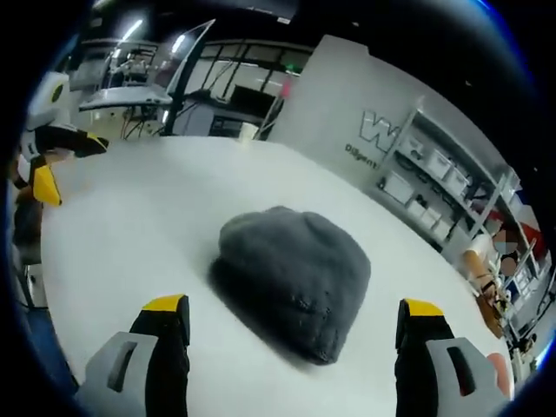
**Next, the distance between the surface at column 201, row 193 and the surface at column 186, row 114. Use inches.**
Close to 85.7 in.

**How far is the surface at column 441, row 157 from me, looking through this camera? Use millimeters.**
Estimated at 1406 mm.

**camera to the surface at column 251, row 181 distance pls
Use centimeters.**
Looks like 44.6 cm.

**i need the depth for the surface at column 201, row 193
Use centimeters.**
That's 30.8 cm.

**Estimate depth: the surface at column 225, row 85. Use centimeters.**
That's 322.1 cm.

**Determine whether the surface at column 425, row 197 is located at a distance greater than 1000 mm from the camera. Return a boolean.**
True

